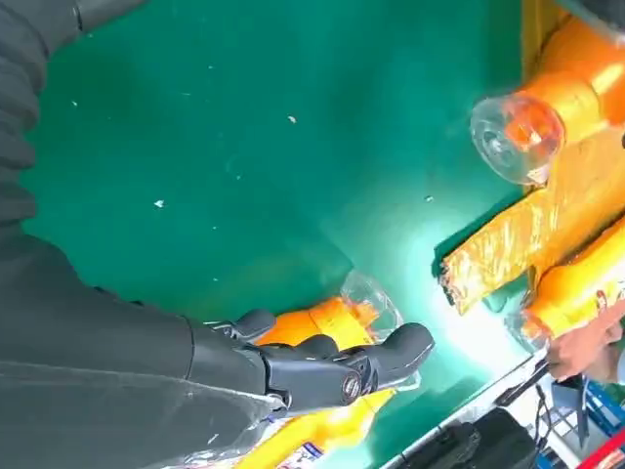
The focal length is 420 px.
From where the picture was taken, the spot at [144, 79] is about 192 millimetres away.
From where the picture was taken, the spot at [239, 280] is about 297 millimetres away.
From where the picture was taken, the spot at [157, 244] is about 249 millimetres away.
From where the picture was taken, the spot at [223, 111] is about 218 millimetres away.
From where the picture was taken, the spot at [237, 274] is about 293 millimetres away.
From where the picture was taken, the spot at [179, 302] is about 284 millimetres away.
